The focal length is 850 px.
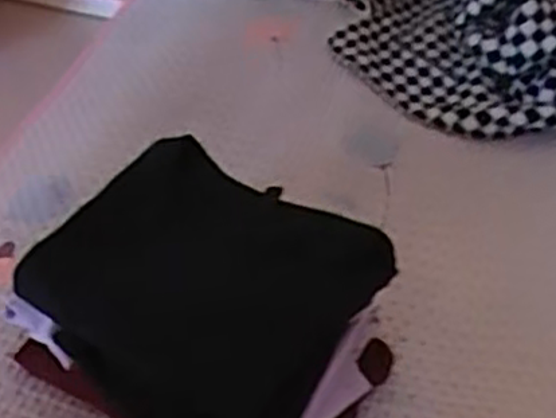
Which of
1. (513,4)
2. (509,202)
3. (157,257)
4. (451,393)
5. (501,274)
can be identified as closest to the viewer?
(157,257)

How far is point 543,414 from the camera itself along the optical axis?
2.213 feet

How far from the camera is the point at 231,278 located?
0.599 metres

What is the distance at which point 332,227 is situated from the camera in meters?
0.619

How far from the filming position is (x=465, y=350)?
2.350ft

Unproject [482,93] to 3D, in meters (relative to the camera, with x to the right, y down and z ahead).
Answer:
(0.244, -0.138, 0.999)

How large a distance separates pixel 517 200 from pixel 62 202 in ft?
1.509

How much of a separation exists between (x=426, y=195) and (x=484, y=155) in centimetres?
11.4

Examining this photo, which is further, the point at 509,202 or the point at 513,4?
the point at 513,4

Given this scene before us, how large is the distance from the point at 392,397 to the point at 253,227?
184 millimetres

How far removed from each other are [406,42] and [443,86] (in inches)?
4.39

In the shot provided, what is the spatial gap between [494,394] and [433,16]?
0.625 meters

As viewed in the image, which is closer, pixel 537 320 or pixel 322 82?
pixel 537 320

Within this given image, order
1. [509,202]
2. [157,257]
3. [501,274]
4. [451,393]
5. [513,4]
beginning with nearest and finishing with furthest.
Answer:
[157,257] → [451,393] → [501,274] → [509,202] → [513,4]

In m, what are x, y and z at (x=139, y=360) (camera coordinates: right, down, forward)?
(-0.096, 0.105, 0.604)

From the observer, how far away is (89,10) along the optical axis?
230.0cm

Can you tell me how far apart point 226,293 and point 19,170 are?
36.9 centimetres

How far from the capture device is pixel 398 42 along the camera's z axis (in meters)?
1.102

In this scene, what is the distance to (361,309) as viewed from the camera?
0.642 m

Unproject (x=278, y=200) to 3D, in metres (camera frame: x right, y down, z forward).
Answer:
(0.001, -0.007, 0.675)

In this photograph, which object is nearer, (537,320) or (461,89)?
(537,320)

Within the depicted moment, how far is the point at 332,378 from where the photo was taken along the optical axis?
0.616m

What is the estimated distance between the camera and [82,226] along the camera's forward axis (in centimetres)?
63.4
